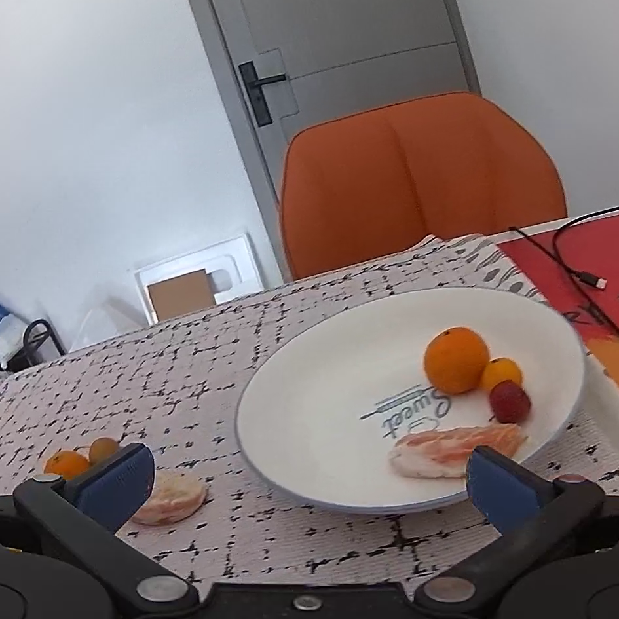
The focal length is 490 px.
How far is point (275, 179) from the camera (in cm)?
168.8
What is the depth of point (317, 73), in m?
1.529
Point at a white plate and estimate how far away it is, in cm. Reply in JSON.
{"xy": [327, 405], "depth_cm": 32.5}
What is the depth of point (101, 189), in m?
1.690
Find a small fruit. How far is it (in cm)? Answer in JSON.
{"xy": [458, 355], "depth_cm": 28.6}
